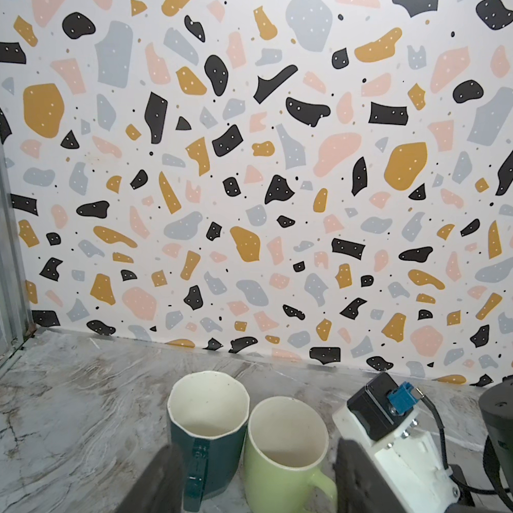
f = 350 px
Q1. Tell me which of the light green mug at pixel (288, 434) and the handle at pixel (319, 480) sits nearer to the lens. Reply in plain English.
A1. Out of the light green mug at pixel (288, 434) and the handle at pixel (319, 480), closest to the camera is the handle.

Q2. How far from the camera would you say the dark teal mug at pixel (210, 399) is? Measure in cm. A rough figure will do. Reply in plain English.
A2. The distance between the lens and the dark teal mug at pixel (210, 399) is 40 cm.

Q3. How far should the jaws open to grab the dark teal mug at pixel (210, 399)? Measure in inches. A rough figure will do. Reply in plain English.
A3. A grasp on the dark teal mug at pixel (210, 399) requires a jaw opening of about 3 in.

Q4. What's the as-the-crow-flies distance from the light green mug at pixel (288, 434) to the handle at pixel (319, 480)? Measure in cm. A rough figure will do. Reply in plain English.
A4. The 3D distance between the light green mug at pixel (288, 434) and the handle at pixel (319, 480) comes to 7 cm.

